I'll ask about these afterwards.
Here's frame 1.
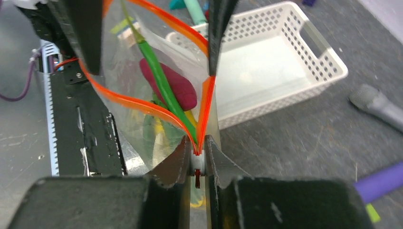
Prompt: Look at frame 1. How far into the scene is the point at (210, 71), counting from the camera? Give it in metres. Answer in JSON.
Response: {"answer_m": 0.143}

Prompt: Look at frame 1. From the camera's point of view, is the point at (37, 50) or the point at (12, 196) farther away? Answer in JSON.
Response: {"answer": "point at (37, 50)"}

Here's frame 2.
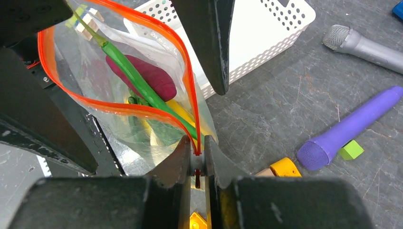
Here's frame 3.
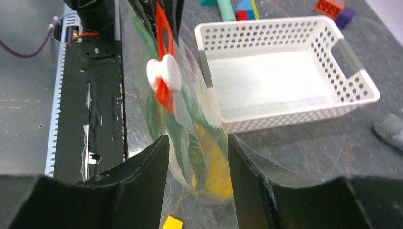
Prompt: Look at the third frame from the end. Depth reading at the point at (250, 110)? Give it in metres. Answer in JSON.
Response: {"answer_m": 0.348}

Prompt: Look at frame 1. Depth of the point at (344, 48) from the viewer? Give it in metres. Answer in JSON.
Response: {"answer_m": 0.495}

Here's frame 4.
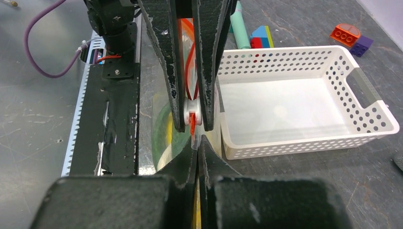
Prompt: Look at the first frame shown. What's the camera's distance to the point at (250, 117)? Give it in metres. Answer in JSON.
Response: {"answer_m": 0.398}

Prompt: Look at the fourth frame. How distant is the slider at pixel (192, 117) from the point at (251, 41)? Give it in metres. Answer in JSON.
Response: {"answer_m": 0.469}

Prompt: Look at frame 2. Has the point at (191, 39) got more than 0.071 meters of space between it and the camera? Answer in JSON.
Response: {"answer": true}

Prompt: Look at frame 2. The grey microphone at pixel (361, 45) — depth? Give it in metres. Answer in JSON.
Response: {"answer_m": 0.386}

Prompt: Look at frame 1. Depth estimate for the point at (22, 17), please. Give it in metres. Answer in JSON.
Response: {"answer_m": 0.543}

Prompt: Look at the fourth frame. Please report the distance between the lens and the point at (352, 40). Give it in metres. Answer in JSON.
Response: {"answer_m": 0.542}

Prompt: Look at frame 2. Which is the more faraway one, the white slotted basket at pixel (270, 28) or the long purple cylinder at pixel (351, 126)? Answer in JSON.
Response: {"answer": "white slotted basket"}

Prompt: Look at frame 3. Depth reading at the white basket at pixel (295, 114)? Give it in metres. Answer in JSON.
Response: {"answer_m": 0.337}

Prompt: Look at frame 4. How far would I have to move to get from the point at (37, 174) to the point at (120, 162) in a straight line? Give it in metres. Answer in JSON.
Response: {"answer_m": 0.141}

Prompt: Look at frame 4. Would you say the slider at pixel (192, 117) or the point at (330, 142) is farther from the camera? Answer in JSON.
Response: {"answer": "point at (330, 142)"}

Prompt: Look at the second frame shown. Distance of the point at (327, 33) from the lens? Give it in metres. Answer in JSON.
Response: {"answer_m": 0.402}

